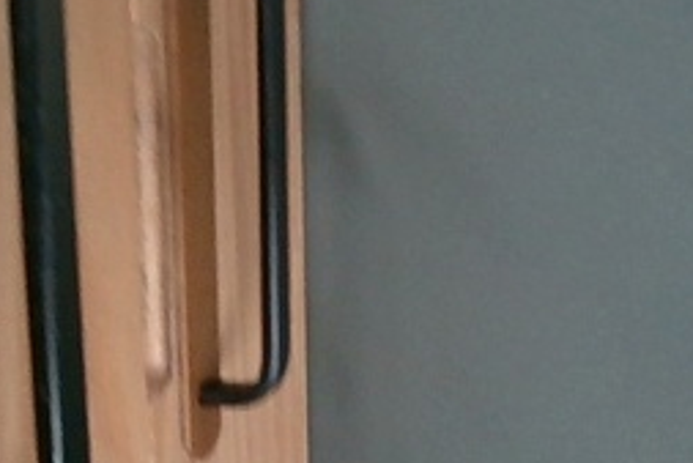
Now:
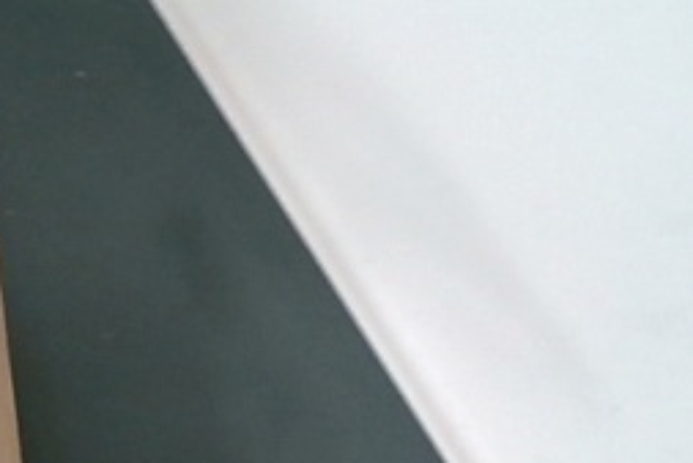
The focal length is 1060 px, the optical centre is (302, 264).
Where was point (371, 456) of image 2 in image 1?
out of view
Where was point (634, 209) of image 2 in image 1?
out of view
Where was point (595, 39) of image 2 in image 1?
out of view
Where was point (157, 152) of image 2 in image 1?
out of view
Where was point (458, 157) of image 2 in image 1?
out of view
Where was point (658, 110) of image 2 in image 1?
out of view
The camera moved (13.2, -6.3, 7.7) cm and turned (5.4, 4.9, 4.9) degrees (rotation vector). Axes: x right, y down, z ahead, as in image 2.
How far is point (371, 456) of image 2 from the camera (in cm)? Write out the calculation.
Match in image 1: out of view, so can't triangulate
Estimated depth ≈ 37.3 cm
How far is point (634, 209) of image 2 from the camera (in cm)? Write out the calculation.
Match in image 1: out of view, so can't triangulate
Estimated depth ≈ 34.1 cm
